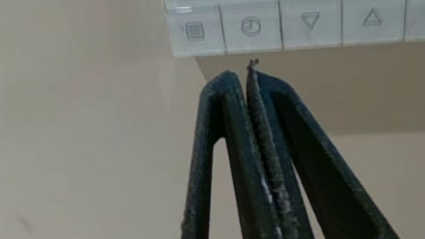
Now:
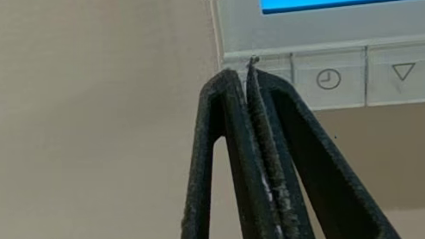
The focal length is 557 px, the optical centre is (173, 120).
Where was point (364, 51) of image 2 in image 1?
[277, 3]
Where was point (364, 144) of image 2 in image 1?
[295, 80]
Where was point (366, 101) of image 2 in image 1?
[282, 45]
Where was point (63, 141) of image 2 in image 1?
[50, 76]
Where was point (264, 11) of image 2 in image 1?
out of view
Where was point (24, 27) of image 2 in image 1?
out of view
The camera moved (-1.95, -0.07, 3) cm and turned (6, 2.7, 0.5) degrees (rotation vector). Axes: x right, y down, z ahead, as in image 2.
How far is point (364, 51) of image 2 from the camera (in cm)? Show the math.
Same point in image 1: (277, 3)
Lens distortion: small
Without the rotation = (277, 3) rotated by (-6, -2.7, -0.5) degrees = (248, 63)
Disparity in x = 248 - 364 = -116 px
Pixels from centre = 248 - 173 = 75 px
Depth = (focal length * move right - pixels from centre * move ahead) / disparity = (557 * (-1.95) - 75 * 3) / (-116) = (-1086.15 - 225) / (-116) = -1311.15 / (-116) = 11.3 cm
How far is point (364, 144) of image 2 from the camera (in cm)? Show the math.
Same point in image 1: (295, 80)
Lens distortion: small
Without the rotation = (295, 80) rotated by (-6, -2.7, -0.5) degrees = (267, 138)
Disparity in x = 267 - 364 = -97 px
Pixels from centre = 267 - 173 = 94 px
Depth = (focal length * move right - pixels from centre * move ahead) / disparity = (557 * (-1.95) - 94 * 3) / (-97) = (-1086.15 - 282) / (-97) = -1368.15 / (-97) = 14.1 cm
